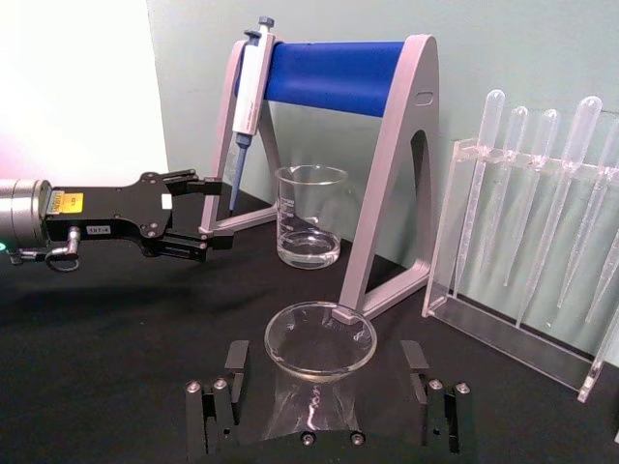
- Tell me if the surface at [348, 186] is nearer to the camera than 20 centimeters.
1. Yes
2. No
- 2
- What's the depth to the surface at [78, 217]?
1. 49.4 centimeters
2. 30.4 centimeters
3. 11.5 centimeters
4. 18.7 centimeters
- 2
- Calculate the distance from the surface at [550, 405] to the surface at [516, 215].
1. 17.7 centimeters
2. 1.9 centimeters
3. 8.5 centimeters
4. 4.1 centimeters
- 1
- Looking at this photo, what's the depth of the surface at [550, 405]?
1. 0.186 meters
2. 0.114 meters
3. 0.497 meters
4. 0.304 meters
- 4
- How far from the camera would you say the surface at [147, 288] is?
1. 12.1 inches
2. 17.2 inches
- 2
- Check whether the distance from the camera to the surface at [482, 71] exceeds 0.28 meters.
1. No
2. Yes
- 2
